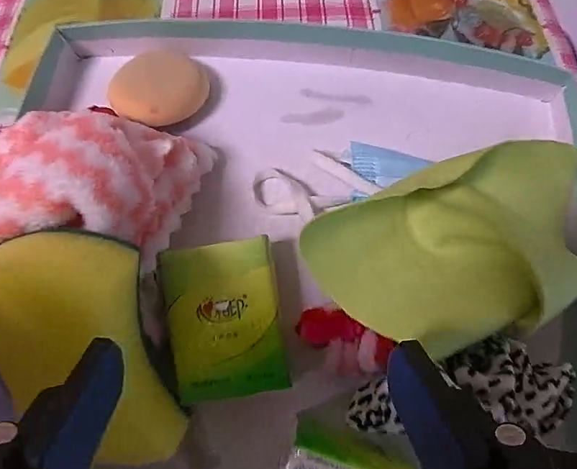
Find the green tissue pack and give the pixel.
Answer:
(226,321)

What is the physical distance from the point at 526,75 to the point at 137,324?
0.219 meters

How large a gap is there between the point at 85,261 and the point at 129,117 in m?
0.093

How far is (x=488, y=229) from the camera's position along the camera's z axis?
152 millimetres

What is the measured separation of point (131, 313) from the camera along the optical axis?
5.50 inches

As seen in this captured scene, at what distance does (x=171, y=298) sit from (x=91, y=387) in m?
0.083

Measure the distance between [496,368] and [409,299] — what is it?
4.2cm

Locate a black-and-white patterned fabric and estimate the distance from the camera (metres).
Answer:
(503, 378), 0.132 metres

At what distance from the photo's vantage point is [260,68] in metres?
0.222

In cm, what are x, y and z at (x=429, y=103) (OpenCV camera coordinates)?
(7.4, -6.7, 21.5)

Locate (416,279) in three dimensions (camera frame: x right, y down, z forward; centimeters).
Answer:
(4.7, 1.6, 15.6)

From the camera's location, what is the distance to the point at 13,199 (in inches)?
5.32

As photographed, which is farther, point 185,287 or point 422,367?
point 185,287

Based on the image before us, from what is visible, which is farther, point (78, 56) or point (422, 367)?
point (78, 56)

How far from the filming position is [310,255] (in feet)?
0.493

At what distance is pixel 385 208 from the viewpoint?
16.0cm

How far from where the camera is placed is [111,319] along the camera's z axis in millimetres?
134

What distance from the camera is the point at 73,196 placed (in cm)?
13.7
